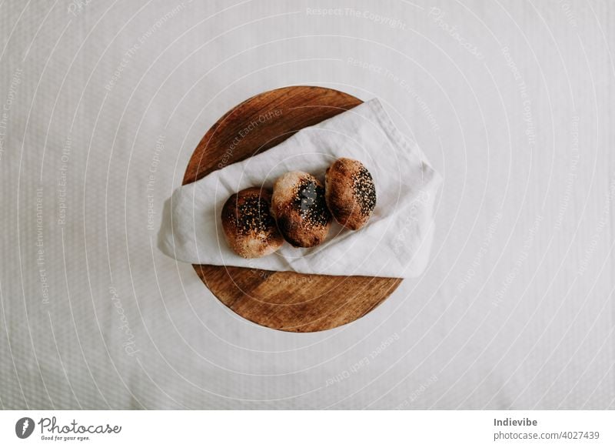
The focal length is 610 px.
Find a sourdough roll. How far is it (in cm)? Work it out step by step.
Pixel: (300, 208)
Edges: (290, 172), (311, 246)
Size in pixels = sqrt((311 - 290)**2 + (246 - 172)**2) = 77 px
Real size ~ 9.9 cm
Depth = focal length * real size / size in pixels = 610 * 9.9 / 77 = 78.4 cm
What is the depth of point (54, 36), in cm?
103.7
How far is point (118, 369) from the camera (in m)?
1.047
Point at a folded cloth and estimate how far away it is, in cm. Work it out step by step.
Pixel: (313, 155)
Edges: (163, 222), (437, 187)
Size in pixels = sqrt((437 - 163)**2 + (222 - 187)**2) = 276 px
Real size ~ 37.0 cm
Depth = focal length * real size / size in pixels = 610 * 37.0 / 276 = 81.8 cm
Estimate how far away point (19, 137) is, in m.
1.043
